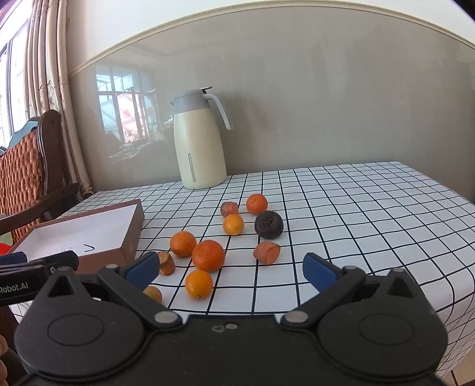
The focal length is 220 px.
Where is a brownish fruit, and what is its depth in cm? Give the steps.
Location: (266, 252)
Edges: (256, 247), (277, 257)
Apparent span = √((277 − 256)² + (257 − 247)²) = 23 px
Actual span ≈ 3.0 cm
Distance from the camera = focal length × actual span / apparent span = 220 × 3.0 / 23 = 28.7 cm
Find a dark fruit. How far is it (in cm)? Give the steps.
Location: (269, 224)
Edges: (254, 225), (283, 225)
Apparent span = 283 − 254 = 29 px
Actual span ≈ 4.3 cm
Distance from the camera = focal length × actual span / apparent span = 220 × 4.3 / 29 = 32.6 cm
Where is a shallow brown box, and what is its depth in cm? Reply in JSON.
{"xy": [104, 236], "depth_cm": 40.8}
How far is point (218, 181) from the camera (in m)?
0.612
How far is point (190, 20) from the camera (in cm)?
54.2
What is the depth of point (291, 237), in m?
0.323
